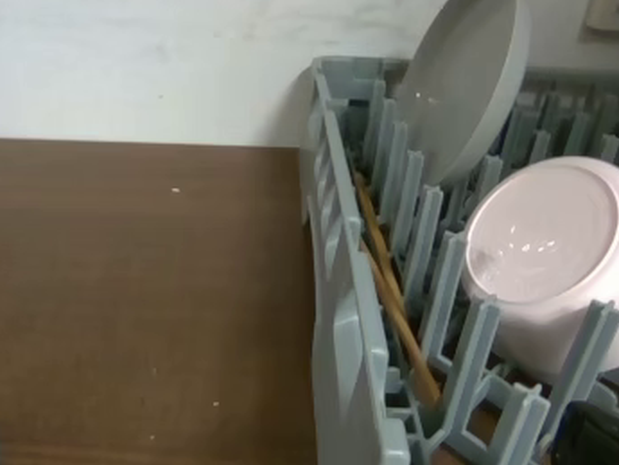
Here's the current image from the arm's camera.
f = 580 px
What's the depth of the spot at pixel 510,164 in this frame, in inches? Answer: 22.3 inches
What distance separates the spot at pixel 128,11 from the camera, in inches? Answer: 21.0 inches
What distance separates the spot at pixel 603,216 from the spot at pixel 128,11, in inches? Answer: 17.6 inches
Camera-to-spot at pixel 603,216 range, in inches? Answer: 11.0 inches
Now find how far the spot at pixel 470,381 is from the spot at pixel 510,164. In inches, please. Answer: 13.5 inches
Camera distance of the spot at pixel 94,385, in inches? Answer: 12.5 inches
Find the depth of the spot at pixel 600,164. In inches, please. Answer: 11.8 inches
